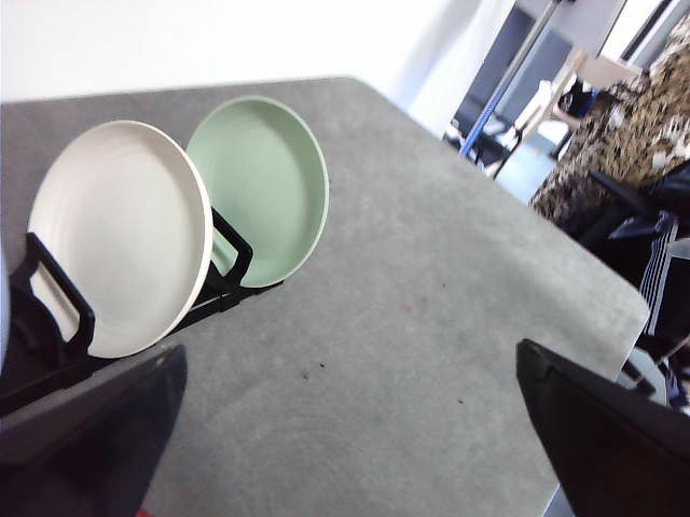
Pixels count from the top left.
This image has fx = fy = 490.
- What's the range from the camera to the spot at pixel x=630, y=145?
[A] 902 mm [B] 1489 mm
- B
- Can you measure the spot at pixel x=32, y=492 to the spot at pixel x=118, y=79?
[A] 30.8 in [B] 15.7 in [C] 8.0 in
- A
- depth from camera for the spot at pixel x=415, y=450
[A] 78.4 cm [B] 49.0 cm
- B
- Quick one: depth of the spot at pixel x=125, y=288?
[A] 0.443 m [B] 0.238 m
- A
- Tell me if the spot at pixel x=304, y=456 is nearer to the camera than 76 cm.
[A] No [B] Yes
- B
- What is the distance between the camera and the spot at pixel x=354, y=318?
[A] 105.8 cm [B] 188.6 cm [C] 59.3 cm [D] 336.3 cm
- C
